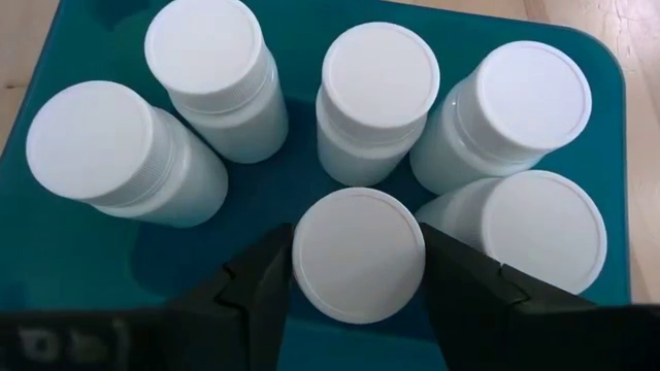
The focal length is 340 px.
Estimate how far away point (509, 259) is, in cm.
9.0
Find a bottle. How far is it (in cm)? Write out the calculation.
Pixel: (209, 58)
Edge pixels: (172, 103), (271, 54)
Span in pixels = sqrt((271 - 172)^2 + (103 - 54)^2) = 110 px
Actual span: about 3.5 cm
Depth = focal length * actual span / span in pixels = 340 * 3.5 / 110 = 10.8 cm
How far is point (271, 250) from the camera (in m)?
0.082
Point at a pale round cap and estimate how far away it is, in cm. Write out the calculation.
Pixel: (99, 142)
Edge pixels: (87, 201), (114, 82)
Span in pixels = sqrt((114 - 87)^2 + (201 - 82)^2) = 122 px
Actual span: about 3.5 cm
Depth = focal length * actual span / span in pixels = 340 * 3.5 / 122 = 9.8 cm
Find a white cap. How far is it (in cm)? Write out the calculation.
Pixel: (358, 241)
Edge pixels: (358, 188), (358, 323)
Span in pixels = 323 - 188 = 135 px
Actual span: about 3.6 cm
Depth = focal length * actual span / span in pixels = 340 * 3.6 / 135 = 9.1 cm
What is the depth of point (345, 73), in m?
0.100
